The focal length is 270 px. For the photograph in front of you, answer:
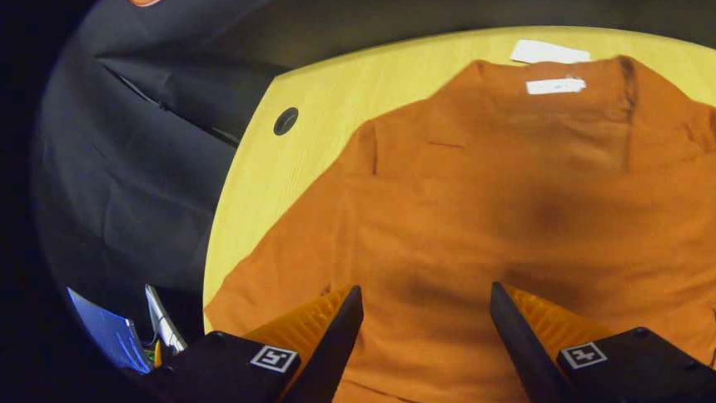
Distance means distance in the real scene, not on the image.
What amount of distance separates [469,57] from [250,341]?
356mm

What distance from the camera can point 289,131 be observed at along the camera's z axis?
16.45 inches

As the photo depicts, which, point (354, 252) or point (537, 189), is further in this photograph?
point (354, 252)

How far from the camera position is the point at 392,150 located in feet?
0.865

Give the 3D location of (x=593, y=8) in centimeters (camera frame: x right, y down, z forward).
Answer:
(24.2, -25.0, 12.8)

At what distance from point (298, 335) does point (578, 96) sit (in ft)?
0.964

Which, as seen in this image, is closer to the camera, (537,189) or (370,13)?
(537,189)

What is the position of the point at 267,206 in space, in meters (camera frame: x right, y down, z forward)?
(-0.138, 0.009, 0.388)

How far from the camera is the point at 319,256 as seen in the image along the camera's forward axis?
28.3cm

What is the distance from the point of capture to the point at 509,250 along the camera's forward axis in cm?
16.8

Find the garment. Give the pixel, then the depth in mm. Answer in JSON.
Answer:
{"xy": [541, 226], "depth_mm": 159}

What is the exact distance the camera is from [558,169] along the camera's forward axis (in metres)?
0.163

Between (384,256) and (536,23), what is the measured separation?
36.3 centimetres

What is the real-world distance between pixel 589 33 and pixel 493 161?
247 millimetres

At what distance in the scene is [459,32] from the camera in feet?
0.901

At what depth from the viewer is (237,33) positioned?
297 mm

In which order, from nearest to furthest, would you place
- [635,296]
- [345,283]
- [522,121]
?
1. [635,296]
2. [522,121]
3. [345,283]

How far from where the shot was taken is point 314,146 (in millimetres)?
363
